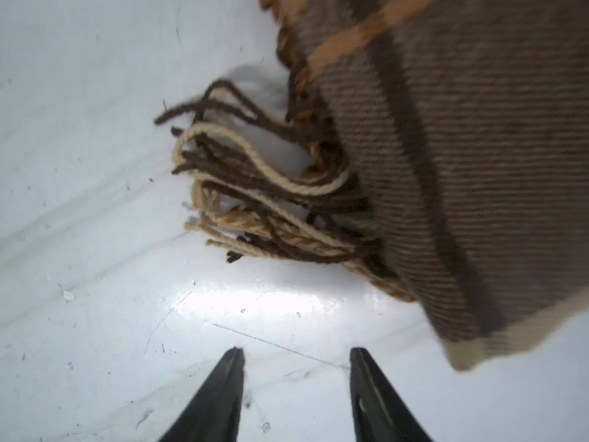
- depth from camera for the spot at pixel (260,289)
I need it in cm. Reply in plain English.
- Roughly 14.0 centimeters from the viewpoint.
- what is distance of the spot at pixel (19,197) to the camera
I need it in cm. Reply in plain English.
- About 14.6 centimeters.
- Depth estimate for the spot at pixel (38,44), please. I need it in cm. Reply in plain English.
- About 12.9 centimeters.
